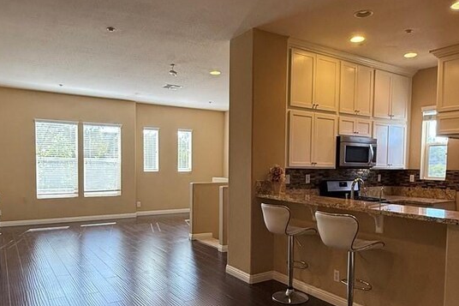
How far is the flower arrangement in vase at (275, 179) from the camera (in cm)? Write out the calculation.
Edge pixels: (277, 165), (277, 193)
True size: about 33.4 cm
Apparent size = 193 - 165 = 28 px
Focal length: about 360 px
Distance = focal length * true size / apparent size = 360 * 33.4 / 28 = 429.4 cm
